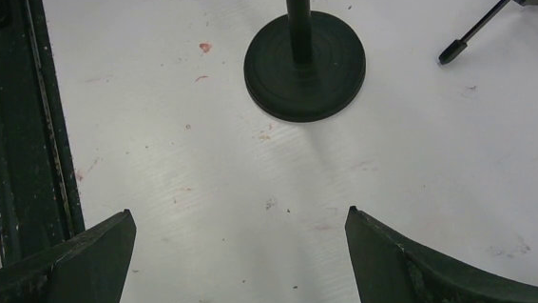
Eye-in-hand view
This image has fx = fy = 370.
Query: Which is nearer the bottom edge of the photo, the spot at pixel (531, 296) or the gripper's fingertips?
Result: The spot at pixel (531, 296) is closer to the bottom edge than the gripper's fingertips.
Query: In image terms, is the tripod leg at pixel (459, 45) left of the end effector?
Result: No
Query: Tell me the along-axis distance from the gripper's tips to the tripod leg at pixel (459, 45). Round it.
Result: The remaining forward travel before the fingers are even with the tripod leg at pixel (459, 45) is 20 cm.
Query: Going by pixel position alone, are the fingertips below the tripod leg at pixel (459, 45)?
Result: Yes.
